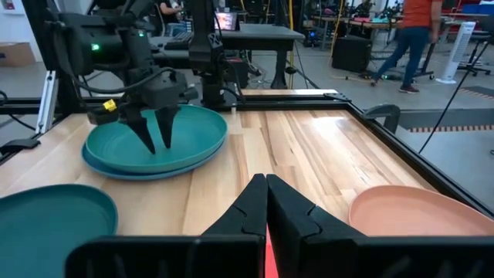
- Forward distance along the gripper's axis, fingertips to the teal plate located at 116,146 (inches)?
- Approximately 13.3 inches.
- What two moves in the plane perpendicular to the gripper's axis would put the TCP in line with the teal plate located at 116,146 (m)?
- Move the gripper 0.254 metres to the left and 0.120 metres down.
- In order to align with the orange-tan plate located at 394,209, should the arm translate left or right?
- Right for the orange-tan plate located at 394,209.
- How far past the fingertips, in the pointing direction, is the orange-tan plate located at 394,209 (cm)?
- Still 19.7 centimetres.
